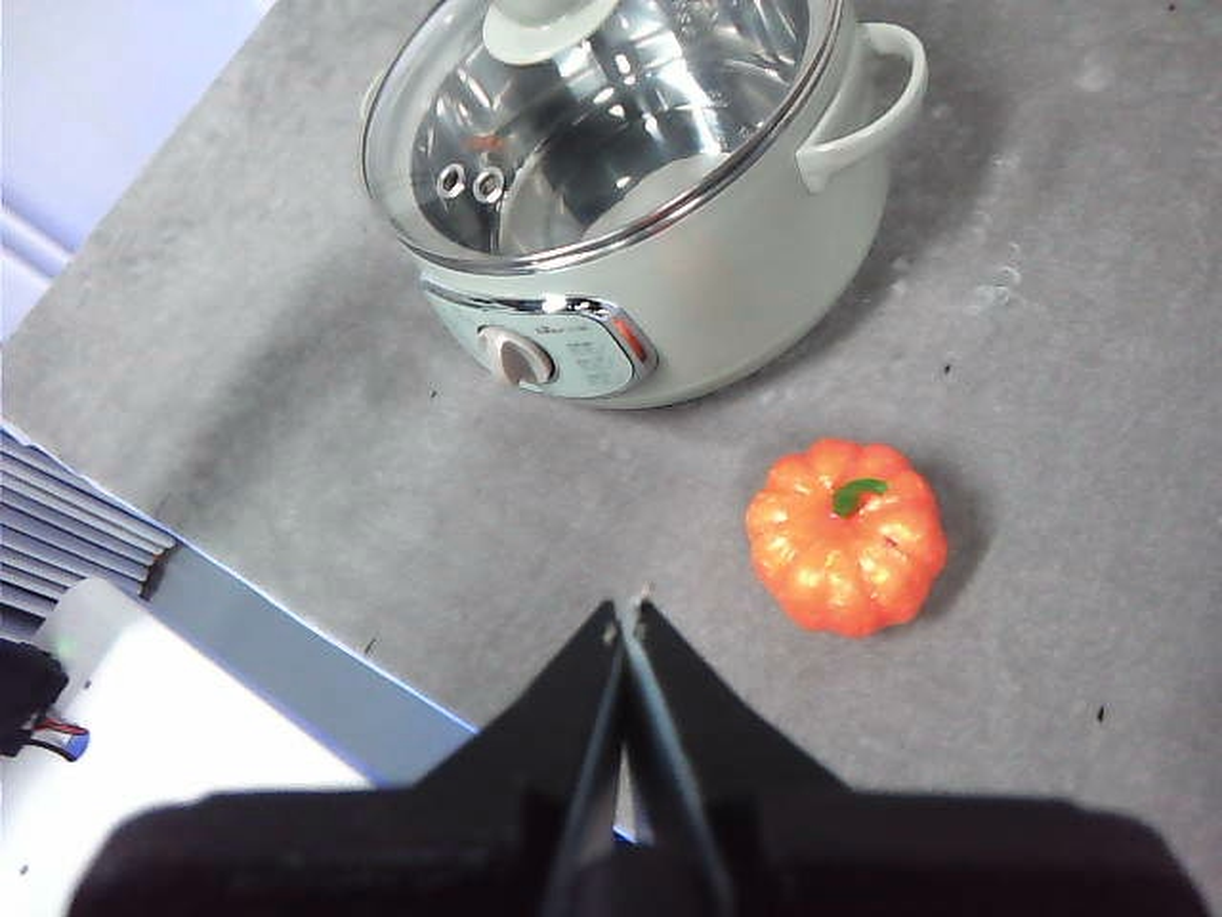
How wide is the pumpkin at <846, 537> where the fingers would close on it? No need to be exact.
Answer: 8 centimetres.
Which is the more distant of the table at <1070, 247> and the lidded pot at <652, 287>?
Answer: The table.
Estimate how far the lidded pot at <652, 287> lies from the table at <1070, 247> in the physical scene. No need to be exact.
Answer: 21 centimetres.
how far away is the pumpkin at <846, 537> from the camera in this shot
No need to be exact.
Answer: 34 centimetres.
